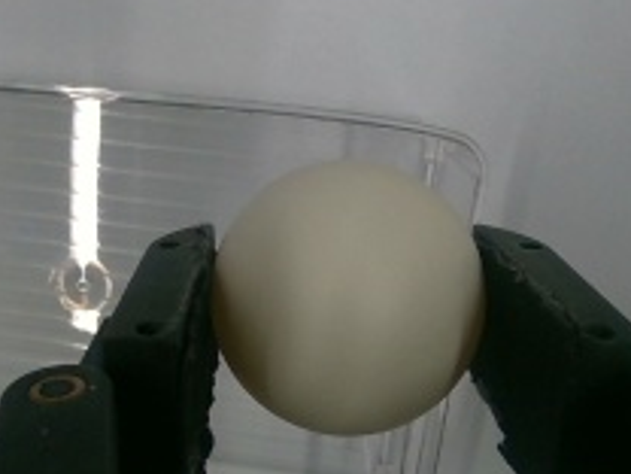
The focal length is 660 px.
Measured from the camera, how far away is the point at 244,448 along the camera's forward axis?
28.4 centimetres

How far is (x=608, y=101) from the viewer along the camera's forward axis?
0.24 metres

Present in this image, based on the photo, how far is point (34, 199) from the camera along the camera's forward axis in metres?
0.26

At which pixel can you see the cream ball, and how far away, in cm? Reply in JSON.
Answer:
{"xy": [347, 293], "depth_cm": 7.8}

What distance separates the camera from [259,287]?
0.268 feet

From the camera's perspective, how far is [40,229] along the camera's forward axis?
0.26 metres

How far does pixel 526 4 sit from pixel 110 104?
0.15 m

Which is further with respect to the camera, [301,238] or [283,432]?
[283,432]

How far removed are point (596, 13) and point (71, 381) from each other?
224 mm

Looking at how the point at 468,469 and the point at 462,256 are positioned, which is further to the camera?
the point at 468,469

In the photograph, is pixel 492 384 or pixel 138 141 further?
pixel 138 141

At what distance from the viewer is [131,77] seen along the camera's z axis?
24.2 cm

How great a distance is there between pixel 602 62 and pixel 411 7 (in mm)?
69

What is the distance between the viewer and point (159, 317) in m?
0.07

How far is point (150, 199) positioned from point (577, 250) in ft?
0.54

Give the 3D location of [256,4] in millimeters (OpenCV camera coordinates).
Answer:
(-21, -82, 233)

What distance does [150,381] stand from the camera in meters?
0.07

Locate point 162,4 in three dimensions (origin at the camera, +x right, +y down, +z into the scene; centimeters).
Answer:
(-5.5, -8.3, 23.4)
